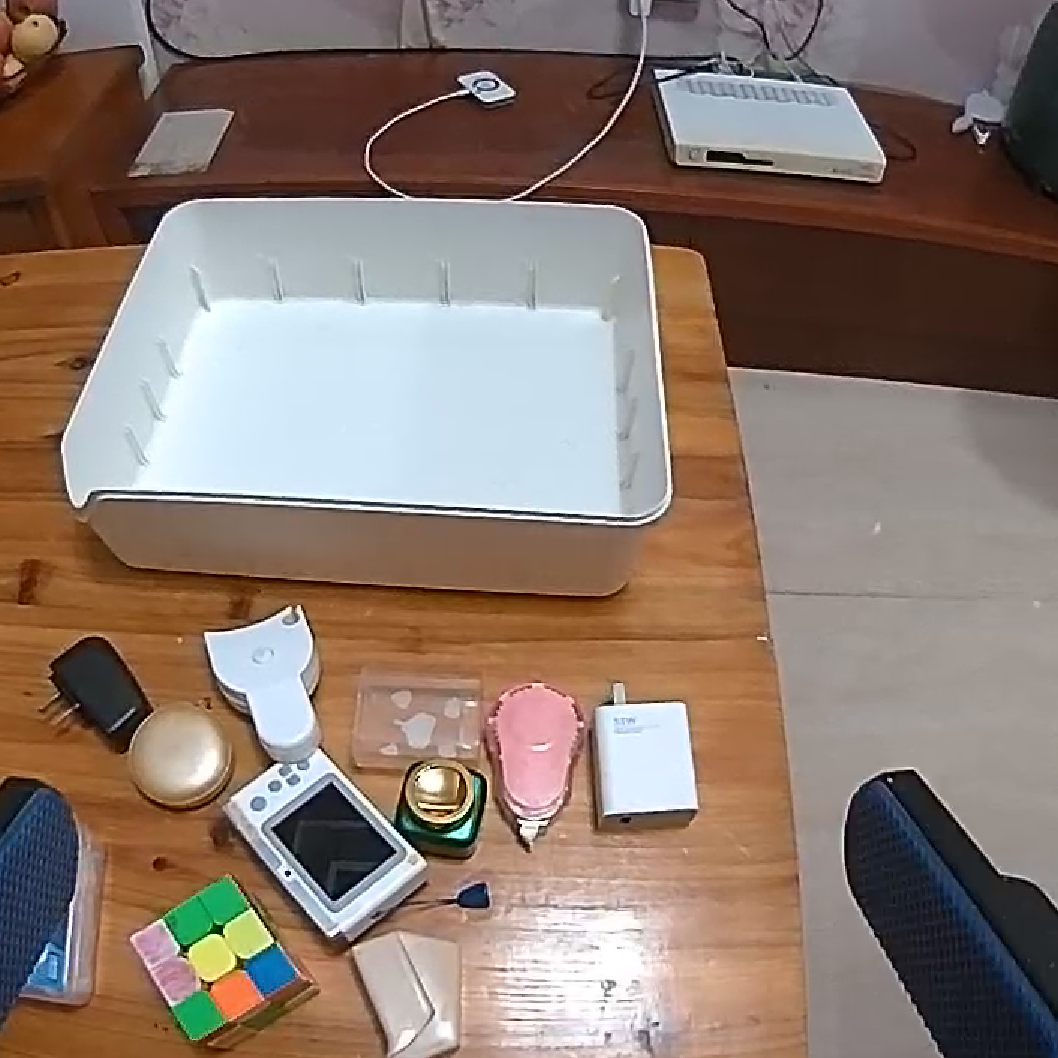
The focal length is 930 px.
The side of the image the white charger at pixel 645,772 must move toward to reach the white bin at pixel 378,394 is the left.
The white bin at pixel 378,394 is the target; the vertical direction the white charger at pixel 645,772 needs to travel in the image is up.
